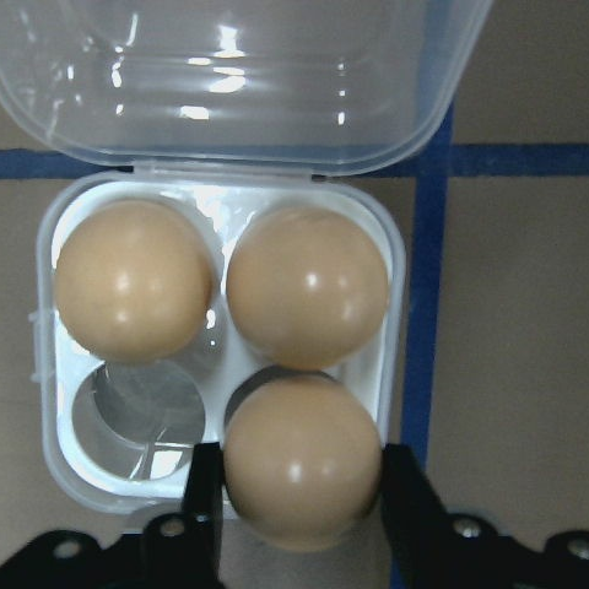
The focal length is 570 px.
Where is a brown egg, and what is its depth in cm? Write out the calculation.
Location: (301, 447)
Opposite edges: (302, 376), (302, 551)
Size in the image = 551 - 376 = 175 px
True size ≈ 4.3 cm
Distance = focal length × true size / size in the image = 570 × 4.3 / 175 = 14.0 cm
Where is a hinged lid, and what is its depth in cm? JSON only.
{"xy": [336, 86], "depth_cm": 18.0}
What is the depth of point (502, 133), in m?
0.182
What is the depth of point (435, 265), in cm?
19.1
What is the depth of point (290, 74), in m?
0.180
